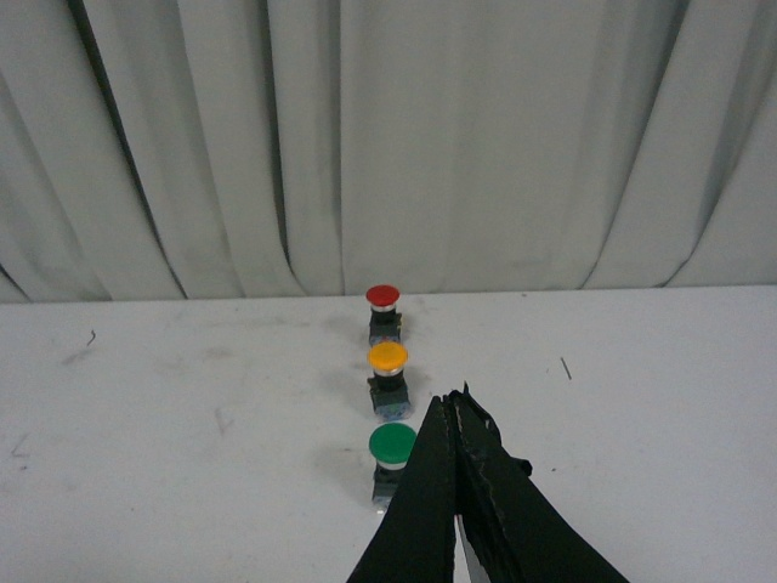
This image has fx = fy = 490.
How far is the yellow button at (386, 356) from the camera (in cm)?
45.2
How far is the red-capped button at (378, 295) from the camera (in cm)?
56.7
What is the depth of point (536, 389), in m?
0.52
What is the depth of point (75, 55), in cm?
49.7
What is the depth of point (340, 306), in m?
0.67
